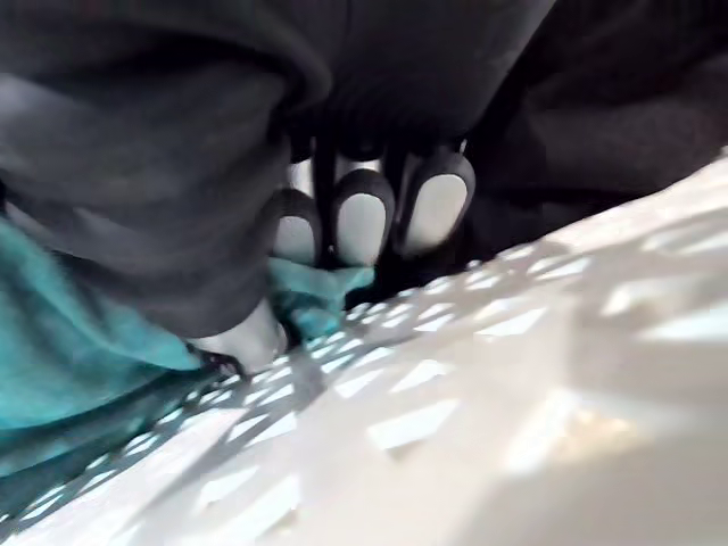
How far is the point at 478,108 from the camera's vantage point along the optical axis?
66 millimetres

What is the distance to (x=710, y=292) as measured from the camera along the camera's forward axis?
38mm

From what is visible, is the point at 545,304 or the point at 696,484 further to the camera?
the point at 545,304

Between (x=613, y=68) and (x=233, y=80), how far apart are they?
0.366 feet

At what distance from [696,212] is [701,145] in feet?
0.07

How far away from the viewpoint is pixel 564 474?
27 mm

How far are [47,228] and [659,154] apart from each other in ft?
0.44

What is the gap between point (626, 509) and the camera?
23 mm

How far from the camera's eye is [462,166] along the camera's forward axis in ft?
0.27

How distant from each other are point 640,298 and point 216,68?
6.0cm

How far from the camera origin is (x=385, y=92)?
6.1 centimetres

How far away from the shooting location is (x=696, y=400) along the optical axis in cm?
2.7

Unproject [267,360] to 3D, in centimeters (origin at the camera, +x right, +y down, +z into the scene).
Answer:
(-2.0, 1.7, 8.1)

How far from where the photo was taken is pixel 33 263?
84mm

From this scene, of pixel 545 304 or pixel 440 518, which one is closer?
pixel 440 518

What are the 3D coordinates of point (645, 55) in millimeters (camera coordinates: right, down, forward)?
(79, -63, 92)

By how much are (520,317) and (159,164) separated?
0.05m

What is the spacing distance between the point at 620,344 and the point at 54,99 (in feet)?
0.20

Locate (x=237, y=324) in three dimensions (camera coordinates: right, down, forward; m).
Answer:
(-0.024, 0.008, 0.070)

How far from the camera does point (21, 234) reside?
0.09m

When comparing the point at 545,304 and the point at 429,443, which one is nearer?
the point at 429,443
